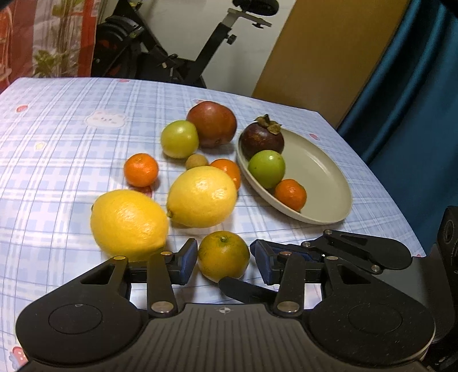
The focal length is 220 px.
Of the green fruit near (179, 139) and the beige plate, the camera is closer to the green fruit.
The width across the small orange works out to 4.0 cm.
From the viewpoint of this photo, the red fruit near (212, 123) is 26.2 cm away.
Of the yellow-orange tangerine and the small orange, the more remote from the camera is the small orange.
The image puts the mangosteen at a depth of 27.3 cm.
